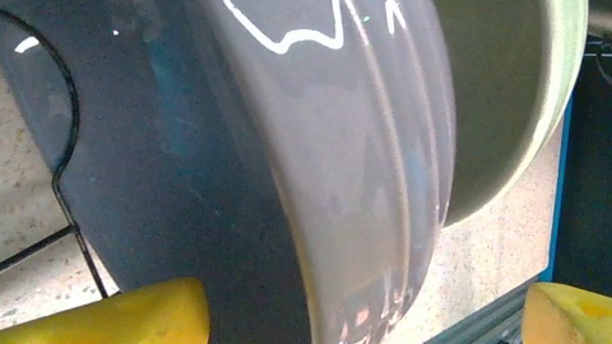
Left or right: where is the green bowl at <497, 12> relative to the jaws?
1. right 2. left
1
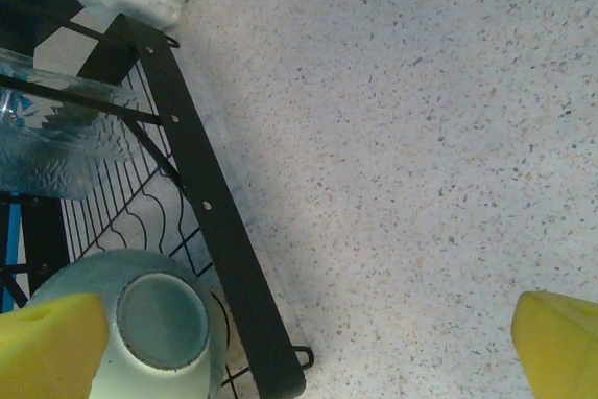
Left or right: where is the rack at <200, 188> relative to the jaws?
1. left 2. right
1
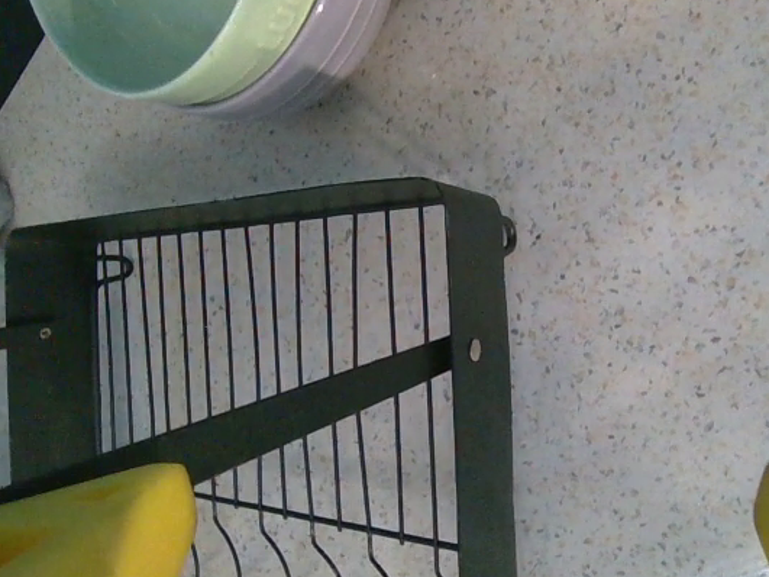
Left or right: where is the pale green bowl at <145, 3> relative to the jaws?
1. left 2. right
1
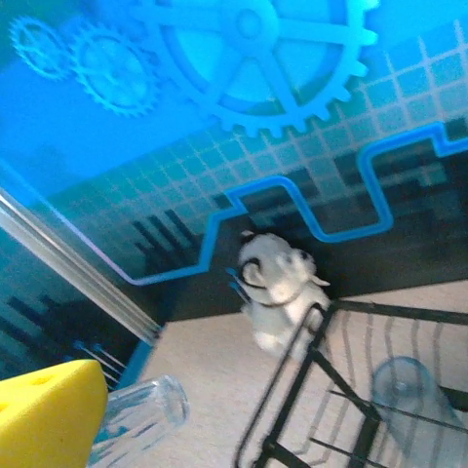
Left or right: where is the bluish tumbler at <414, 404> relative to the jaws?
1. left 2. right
2
